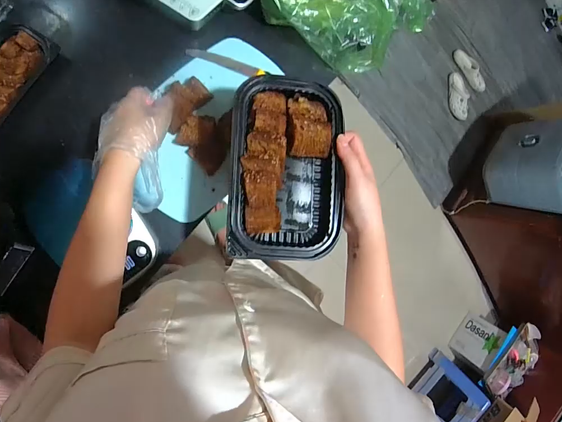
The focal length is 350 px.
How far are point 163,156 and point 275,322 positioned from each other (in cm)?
33.0

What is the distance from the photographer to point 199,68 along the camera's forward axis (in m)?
0.488

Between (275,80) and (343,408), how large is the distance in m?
0.355

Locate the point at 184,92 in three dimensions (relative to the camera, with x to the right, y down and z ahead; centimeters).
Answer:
(-12.8, -17.2, 46.0)

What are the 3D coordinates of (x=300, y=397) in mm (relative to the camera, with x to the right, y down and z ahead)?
(19, 125, 214)

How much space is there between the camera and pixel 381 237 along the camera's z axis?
41.7 centimetres

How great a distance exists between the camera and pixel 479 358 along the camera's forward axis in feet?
4.869

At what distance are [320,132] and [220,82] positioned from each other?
0.637 ft

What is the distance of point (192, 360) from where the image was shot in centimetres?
20.6

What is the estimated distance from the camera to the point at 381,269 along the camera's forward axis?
0.414 m

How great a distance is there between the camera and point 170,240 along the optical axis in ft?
1.632

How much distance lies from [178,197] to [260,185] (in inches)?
6.32

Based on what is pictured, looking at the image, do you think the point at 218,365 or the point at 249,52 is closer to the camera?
the point at 218,365

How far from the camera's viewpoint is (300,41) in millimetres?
543

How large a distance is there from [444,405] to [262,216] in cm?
214.1

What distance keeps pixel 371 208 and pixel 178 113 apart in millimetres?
287

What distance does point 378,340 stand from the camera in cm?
40.3

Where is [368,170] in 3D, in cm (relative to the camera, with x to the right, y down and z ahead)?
(10.9, -5.2, 41.8)

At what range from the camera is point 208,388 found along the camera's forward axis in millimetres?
196
